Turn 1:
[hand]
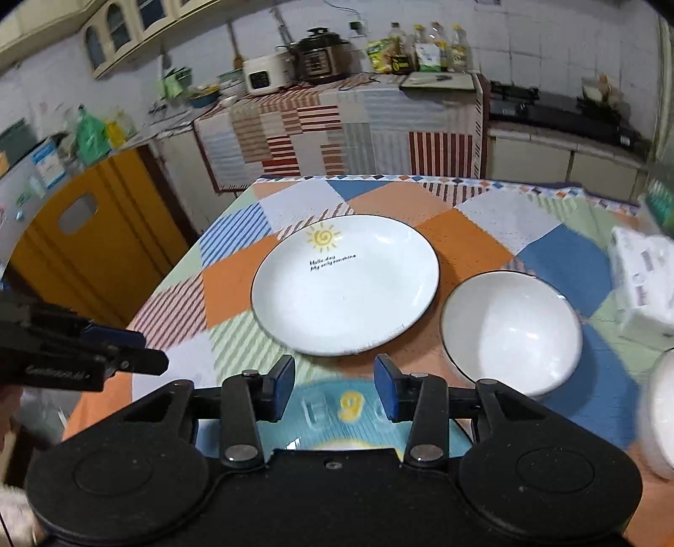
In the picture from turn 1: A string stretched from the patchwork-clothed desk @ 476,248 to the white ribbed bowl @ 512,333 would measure 13.9 cm.
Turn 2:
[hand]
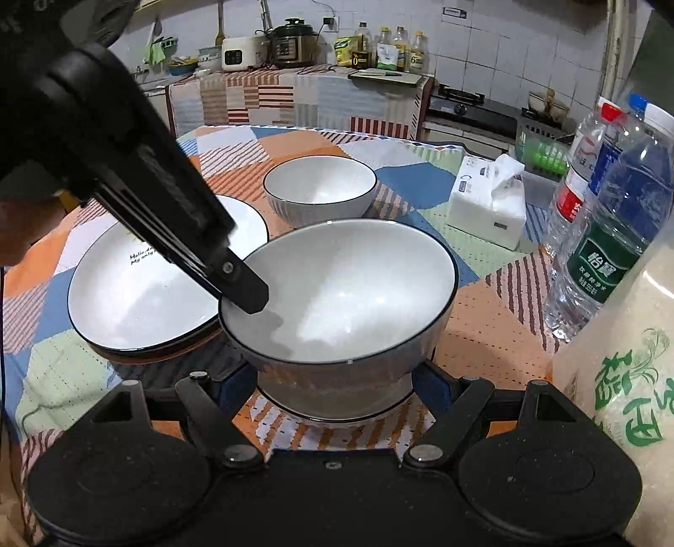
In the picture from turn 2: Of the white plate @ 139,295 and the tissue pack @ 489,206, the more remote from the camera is the tissue pack.
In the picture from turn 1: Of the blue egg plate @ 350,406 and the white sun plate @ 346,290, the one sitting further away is the white sun plate.
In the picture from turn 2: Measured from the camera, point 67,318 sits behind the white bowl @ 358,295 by 8.8 cm.
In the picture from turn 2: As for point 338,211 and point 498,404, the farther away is point 338,211.
